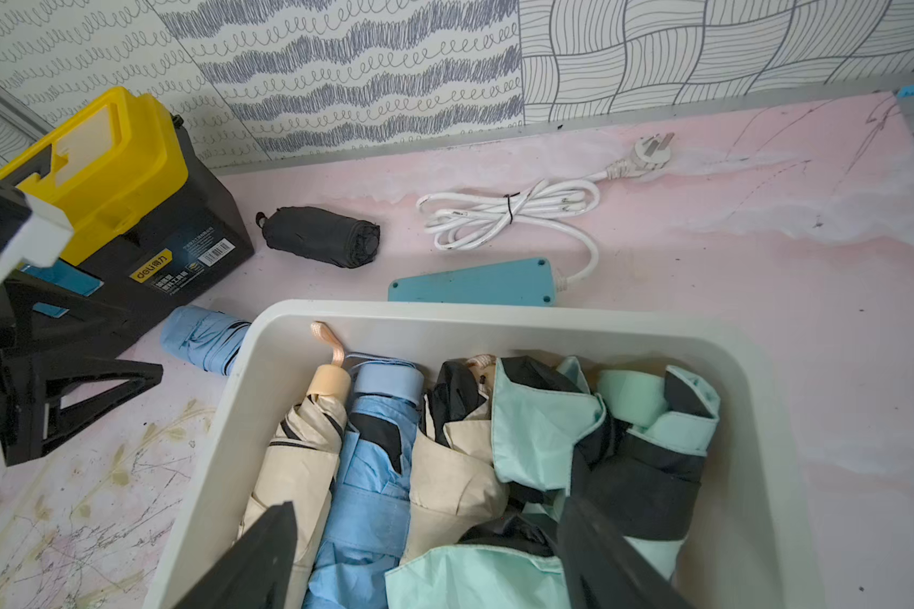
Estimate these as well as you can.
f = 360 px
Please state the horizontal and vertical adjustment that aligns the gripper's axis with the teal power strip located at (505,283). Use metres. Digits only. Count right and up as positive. (0.074, -0.037)
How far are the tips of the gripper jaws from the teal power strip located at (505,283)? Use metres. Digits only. 0.265
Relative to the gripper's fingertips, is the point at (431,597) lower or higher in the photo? lower
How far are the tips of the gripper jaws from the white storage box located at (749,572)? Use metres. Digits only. 0.146
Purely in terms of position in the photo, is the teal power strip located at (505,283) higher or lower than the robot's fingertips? higher
